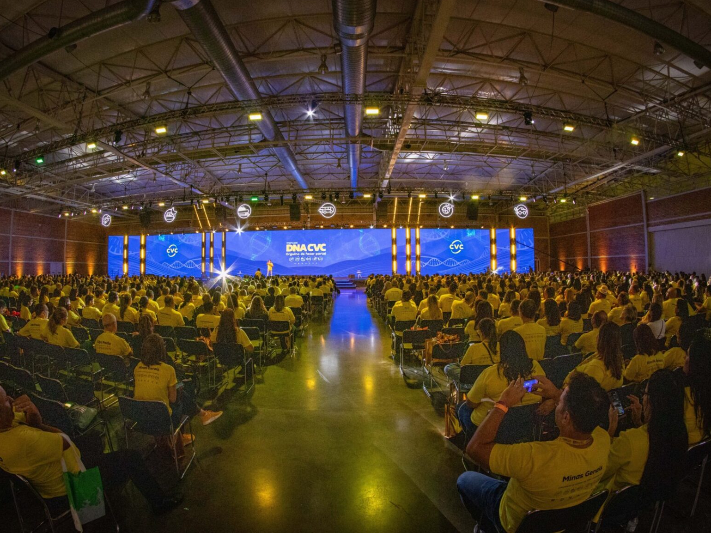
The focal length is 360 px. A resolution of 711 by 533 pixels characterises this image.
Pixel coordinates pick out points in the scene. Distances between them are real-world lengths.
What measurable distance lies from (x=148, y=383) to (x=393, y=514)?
247 cm

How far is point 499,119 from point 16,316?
16198mm

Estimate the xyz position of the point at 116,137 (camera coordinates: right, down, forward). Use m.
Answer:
(-7.28, -3.91, 10.56)

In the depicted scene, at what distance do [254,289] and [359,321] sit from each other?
12.5 feet

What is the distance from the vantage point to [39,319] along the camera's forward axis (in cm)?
538

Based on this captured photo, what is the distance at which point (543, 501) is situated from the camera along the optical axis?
187 centimetres

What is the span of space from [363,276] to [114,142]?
1885 cm

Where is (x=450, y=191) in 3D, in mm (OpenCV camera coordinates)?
(5013, -4026, 19401)

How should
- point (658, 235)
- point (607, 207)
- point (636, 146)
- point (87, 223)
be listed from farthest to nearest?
point (87, 223), point (607, 207), point (658, 235), point (636, 146)

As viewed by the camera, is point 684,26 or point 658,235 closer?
point 684,26

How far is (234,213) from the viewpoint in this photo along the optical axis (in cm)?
2741

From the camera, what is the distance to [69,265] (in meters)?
26.4

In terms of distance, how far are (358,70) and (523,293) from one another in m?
7.00

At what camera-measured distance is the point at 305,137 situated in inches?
546

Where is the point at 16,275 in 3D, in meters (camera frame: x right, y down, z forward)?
(-21.74, 0.54, 22.05)

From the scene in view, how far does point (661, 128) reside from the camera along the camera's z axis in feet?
49.1

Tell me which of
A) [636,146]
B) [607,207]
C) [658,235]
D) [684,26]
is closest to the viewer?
[684,26]

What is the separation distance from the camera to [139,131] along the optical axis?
531 inches

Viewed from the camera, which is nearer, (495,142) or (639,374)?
(639,374)

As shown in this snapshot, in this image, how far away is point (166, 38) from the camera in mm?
8251

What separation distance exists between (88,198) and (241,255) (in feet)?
34.2

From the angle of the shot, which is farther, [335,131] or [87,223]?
[87,223]

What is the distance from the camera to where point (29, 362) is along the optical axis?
6.05 m
